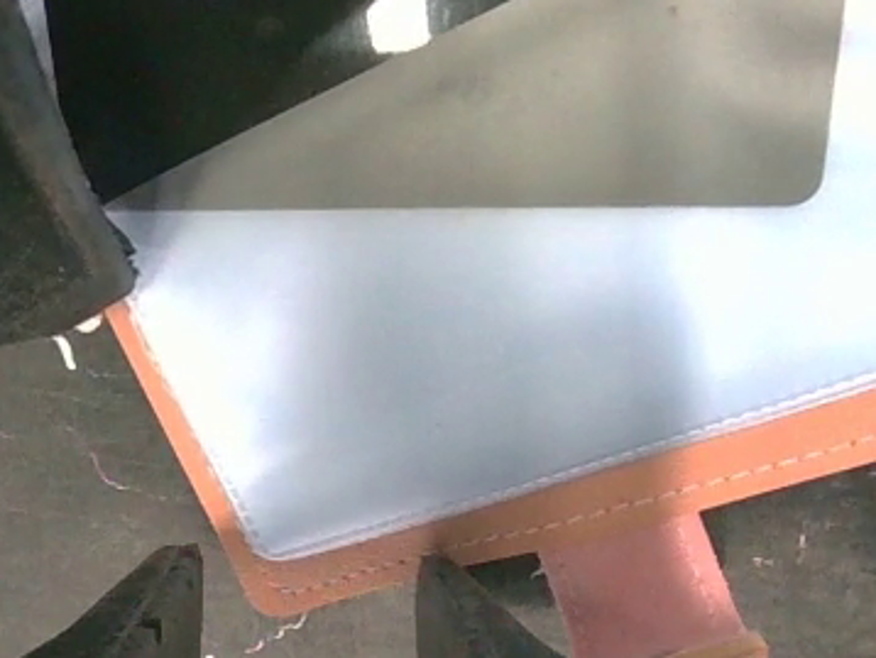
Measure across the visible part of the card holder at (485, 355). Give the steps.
True size ≈ 6.4 cm
Edges: (497, 11), (640, 525)
Apparent size = √((640 − 497)² + (525 − 11)²) = 534 px
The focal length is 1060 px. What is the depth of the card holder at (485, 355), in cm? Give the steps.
Distance from the camera = focal length × true size ÷ apparent size = 1060 × 6.4 ÷ 534 = 12.7 cm
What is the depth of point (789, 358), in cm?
12.2
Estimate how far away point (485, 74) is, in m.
0.114
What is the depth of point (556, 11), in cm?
11.0
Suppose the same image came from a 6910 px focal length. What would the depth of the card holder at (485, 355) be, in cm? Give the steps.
Distance from the camera = focal length × true size ÷ apparent size = 6910 × 6.4 ÷ 534 = 82.8 cm
